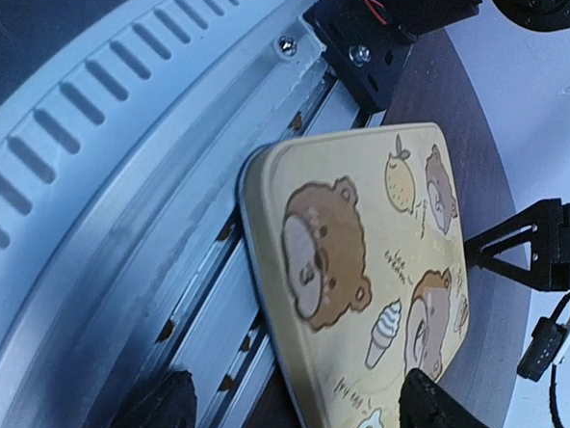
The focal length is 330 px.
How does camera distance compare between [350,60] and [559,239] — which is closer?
[350,60]

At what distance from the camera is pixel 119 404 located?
0.079 m

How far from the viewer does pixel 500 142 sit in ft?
1.453

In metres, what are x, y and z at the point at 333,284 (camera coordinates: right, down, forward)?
(0.019, 0.028, 0.124)

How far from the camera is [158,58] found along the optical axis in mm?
94

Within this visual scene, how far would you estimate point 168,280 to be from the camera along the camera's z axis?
9.5 cm

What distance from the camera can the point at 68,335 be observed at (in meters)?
0.073

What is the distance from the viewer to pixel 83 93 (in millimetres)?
78

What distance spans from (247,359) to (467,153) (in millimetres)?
293

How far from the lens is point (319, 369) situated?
0.382ft

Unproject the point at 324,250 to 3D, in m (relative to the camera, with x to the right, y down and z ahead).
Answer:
(0.015, 0.014, 0.123)

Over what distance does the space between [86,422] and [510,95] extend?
55.2 centimetres

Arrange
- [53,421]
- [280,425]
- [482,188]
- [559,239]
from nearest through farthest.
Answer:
[53,421]
[280,425]
[559,239]
[482,188]

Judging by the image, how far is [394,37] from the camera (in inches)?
7.44

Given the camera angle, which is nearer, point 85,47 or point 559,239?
point 85,47

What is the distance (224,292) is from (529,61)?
1.583 feet

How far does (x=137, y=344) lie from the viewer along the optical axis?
3.39 inches

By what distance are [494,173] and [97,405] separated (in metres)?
0.460

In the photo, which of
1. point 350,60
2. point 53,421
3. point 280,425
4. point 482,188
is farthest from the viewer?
point 482,188

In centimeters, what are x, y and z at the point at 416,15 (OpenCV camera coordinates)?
(8.4, -12.8, 17.3)

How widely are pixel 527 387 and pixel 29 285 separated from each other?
0.844 m

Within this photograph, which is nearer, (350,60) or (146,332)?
(146,332)

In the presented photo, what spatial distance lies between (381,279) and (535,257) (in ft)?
0.477
